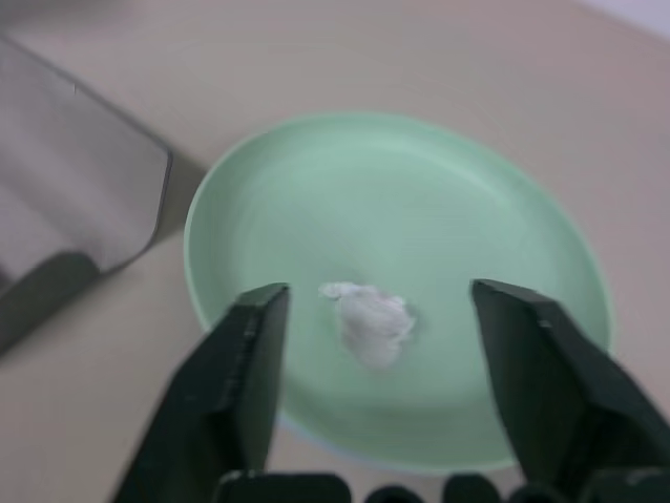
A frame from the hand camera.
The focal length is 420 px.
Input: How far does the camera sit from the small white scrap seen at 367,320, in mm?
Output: 189 mm.
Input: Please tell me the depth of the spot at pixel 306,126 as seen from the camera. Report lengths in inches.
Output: 8.8 in.
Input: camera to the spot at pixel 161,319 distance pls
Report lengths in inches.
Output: 7.0 in.
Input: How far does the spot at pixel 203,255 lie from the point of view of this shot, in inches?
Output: 6.7 in.
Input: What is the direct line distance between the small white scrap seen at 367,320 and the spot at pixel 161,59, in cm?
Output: 22.6 cm.
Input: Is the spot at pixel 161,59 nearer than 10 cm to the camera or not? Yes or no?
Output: No.
